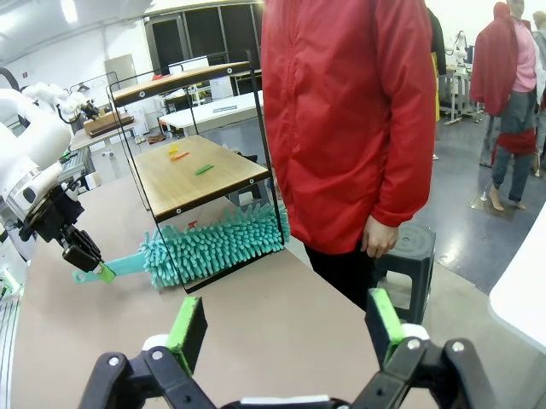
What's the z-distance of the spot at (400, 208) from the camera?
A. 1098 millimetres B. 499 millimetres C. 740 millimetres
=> B. 499 millimetres
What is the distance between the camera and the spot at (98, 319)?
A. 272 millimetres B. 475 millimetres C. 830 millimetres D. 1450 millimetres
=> B. 475 millimetres
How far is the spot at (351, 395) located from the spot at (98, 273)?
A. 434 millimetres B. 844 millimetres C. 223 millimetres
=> A. 434 millimetres
